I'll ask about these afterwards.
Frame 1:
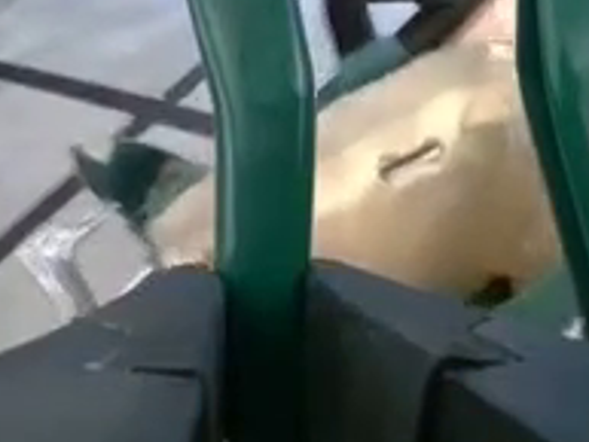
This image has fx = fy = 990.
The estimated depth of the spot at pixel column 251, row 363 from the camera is 9.9 cm.
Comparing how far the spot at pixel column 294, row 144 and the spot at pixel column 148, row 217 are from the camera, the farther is the spot at pixel column 148, row 217.
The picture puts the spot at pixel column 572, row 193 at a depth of 10.0 cm.
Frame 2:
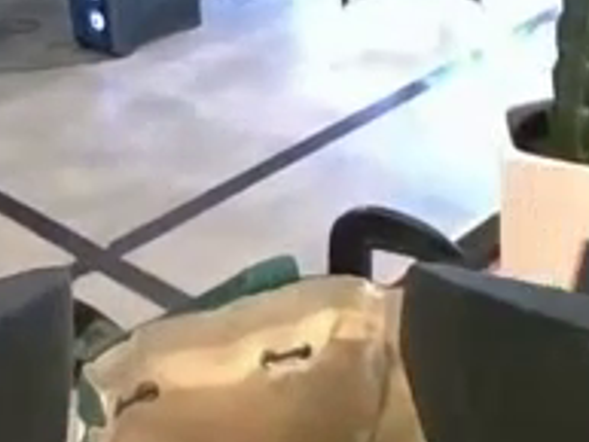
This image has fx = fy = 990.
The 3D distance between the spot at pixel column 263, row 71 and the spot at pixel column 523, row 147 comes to 281.8 cm.
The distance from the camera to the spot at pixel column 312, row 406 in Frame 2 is 48.1 cm.
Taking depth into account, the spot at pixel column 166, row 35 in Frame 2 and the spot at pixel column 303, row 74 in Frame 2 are 67.2 cm apart.
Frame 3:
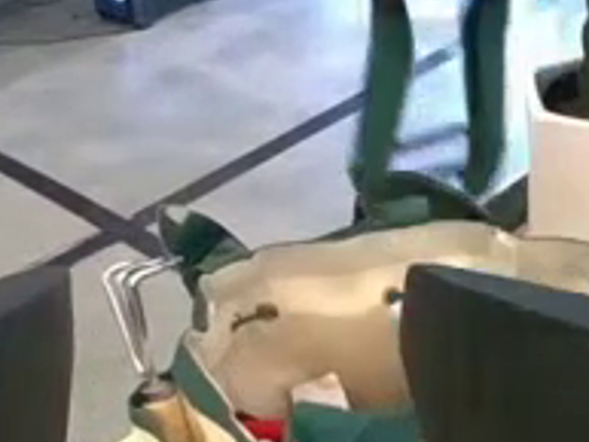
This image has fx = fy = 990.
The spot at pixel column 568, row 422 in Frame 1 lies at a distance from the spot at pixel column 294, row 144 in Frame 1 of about 4.8 cm.
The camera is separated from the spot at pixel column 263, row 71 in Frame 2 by 340.0 cm.
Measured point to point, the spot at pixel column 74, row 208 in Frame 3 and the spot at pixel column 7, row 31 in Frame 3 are 143.3 cm apart.
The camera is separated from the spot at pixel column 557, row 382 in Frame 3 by 8.5 cm.
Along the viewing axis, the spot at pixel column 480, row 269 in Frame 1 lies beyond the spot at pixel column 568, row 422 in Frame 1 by 36.7 cm.
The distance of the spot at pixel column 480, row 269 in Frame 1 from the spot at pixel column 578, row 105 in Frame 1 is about 32.8 cm.
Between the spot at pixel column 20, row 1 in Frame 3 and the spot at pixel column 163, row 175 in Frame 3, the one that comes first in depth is the spot at pixel column 163, row 175 in Frame 3.
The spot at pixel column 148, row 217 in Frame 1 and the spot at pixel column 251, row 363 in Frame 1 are 25.4 cm apart.
